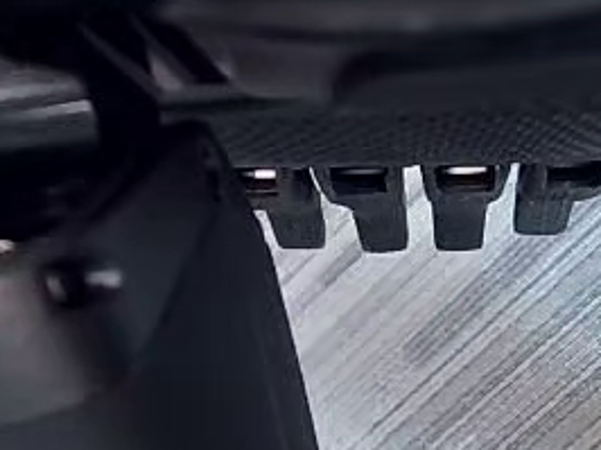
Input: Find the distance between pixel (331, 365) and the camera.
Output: 58.7 cm.
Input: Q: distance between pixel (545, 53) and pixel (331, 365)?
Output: 55.2 cm.
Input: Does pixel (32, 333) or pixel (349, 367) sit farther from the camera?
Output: Pixel (349, 367).
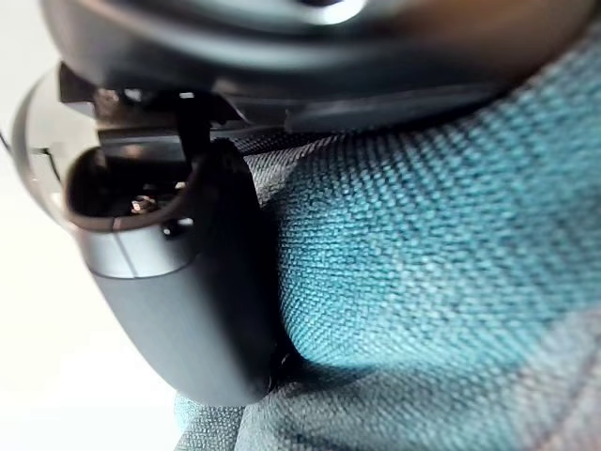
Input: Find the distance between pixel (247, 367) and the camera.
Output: 7.2 cm.
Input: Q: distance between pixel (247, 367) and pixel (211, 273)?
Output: 2.9 cm.
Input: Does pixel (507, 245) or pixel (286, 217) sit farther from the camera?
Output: Pixel (286, 217).
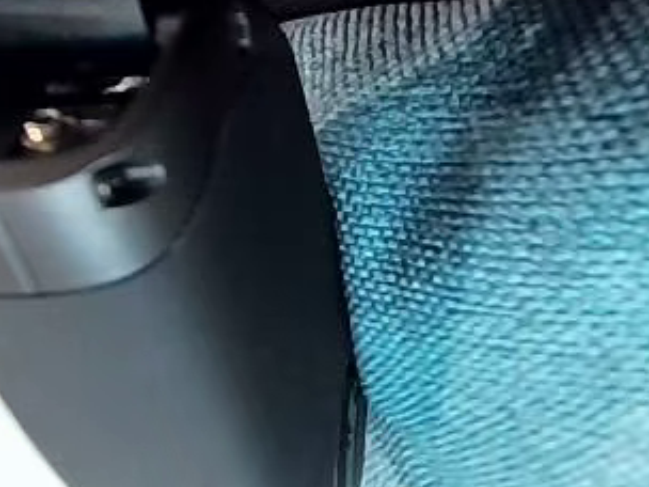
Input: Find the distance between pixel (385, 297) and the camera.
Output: 7.1 cm.
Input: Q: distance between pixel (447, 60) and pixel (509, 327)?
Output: 2.7 cm.
